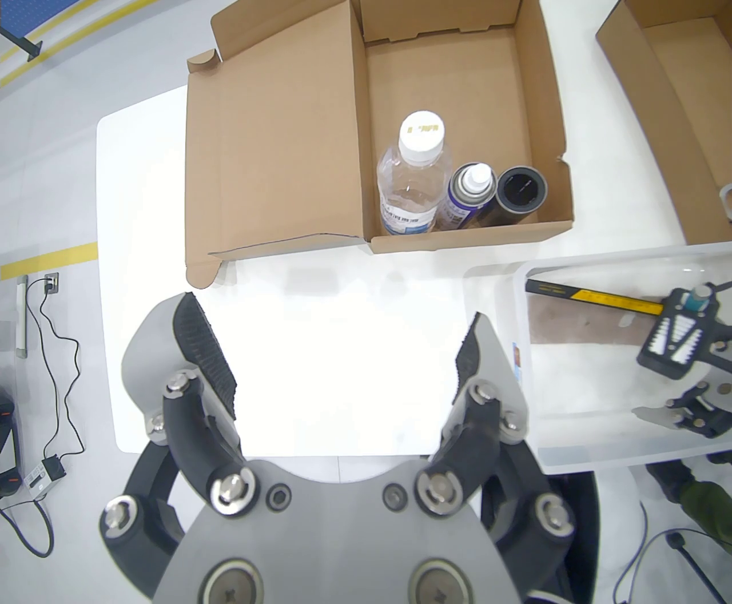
[request] camera to the black tube @ x=517, y=194 distance pls
[reply] Its depth is about 0.285 metres.
[request] Is it the case that the spray can @ x=469, y=194 lies farther from the camera than the spot at pixel x=318, y=50? Reply YES or NO.
[reply] NO.
[request] Of the spot at pixel x=572, y=471 and the spot at pixel x=127, y=141, which sits deeper in the scene?
[reply] The farther one is the spot at pixel x=127, y=141.
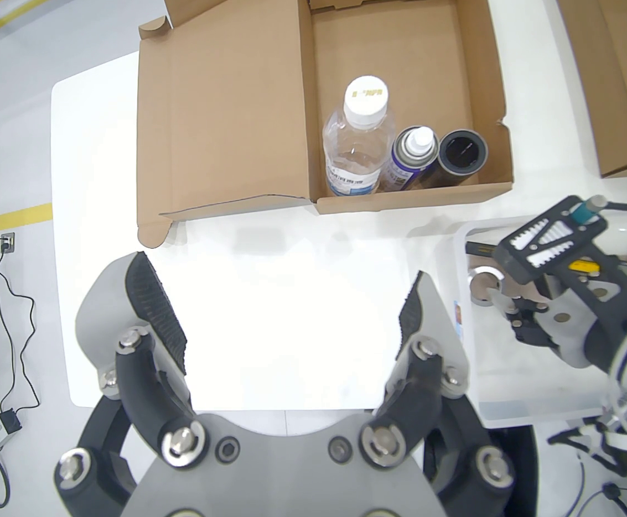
[request] camera to the spot at pixel x=51, y=304 distance pls
[reply] Its depth is about 1.228 metres.
[request] Is it the case that the spray can @ x=413, y=157 lies farther from the camera than the bin @ x=462, y=244? Reply YES or NO.
[reply] NO.
